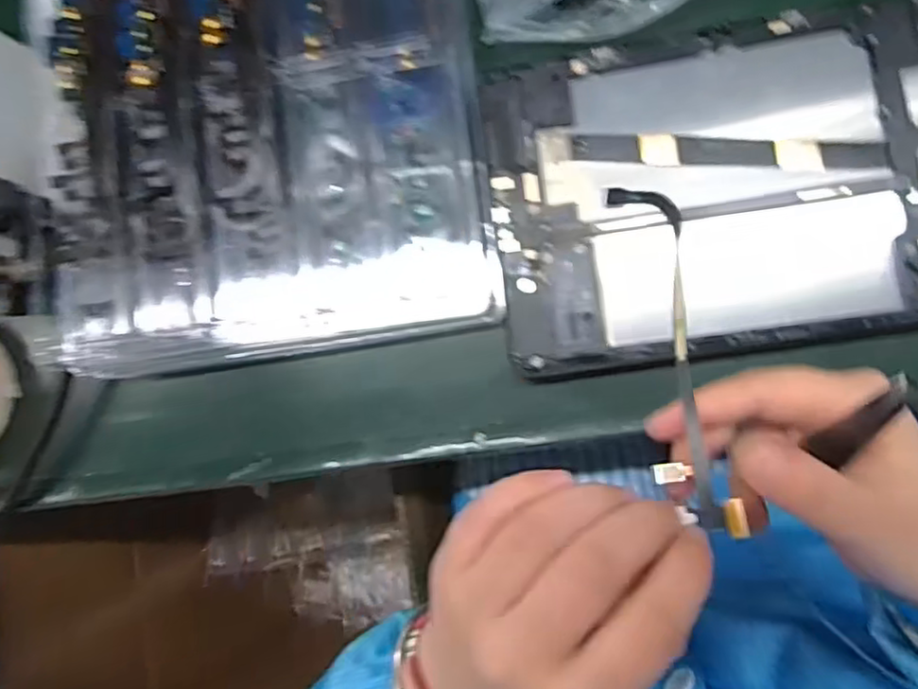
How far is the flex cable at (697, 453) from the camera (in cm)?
21.9
